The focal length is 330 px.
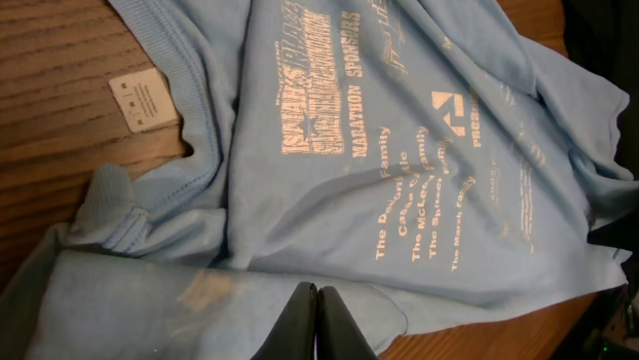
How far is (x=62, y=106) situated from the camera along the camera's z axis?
141 millimetres

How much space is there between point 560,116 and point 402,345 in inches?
11.15

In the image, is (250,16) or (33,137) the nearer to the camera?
(33,137)

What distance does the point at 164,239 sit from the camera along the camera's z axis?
147 millimetres

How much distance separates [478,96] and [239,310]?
10.55 inches

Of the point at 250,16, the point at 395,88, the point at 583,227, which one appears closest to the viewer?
the point at 250,16

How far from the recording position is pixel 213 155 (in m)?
0.18

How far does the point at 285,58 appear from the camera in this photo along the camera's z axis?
0.641 feet

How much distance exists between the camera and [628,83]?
18.42 inches

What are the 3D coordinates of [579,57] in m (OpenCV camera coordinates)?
(0.322, -0.152, 0.409)

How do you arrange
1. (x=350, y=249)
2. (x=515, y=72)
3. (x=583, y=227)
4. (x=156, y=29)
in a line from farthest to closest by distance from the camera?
(x=583, y=227) → (x=515, y=72) → (x=350, y=249) → (x=156, y=29)

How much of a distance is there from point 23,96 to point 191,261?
3.88 inches

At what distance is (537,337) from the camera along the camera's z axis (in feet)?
1.24

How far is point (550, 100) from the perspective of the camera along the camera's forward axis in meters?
0.33

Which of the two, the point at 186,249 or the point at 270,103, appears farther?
the point at 270,103

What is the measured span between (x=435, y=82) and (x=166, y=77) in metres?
0.20

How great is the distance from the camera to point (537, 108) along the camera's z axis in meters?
0.34

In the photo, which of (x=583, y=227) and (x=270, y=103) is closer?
(x=270, y=103)

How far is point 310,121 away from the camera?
20.7 cm

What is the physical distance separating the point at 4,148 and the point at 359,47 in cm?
19.5

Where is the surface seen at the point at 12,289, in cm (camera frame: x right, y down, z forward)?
(-12.0, 4.3, 12.9)

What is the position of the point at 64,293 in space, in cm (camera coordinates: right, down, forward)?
(-9.5, 4.2, 12.2)

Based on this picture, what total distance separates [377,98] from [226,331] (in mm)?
174
